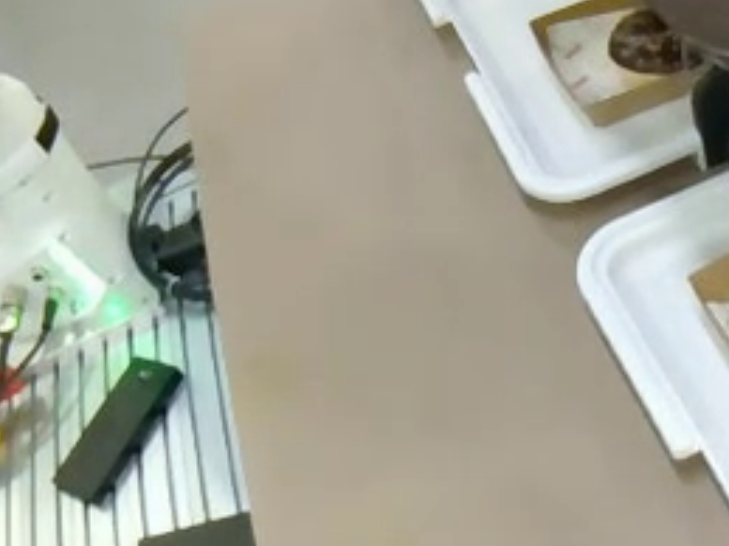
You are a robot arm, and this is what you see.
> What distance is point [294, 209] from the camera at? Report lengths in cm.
81.7
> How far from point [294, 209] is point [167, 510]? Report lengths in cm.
28.1
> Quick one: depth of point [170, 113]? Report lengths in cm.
270.9
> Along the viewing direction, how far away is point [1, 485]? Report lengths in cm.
96.0
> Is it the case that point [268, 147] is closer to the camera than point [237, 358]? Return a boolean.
false
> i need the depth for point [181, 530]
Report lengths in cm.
81.9
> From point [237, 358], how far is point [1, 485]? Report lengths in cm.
38.5
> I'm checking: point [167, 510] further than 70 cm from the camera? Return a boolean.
true
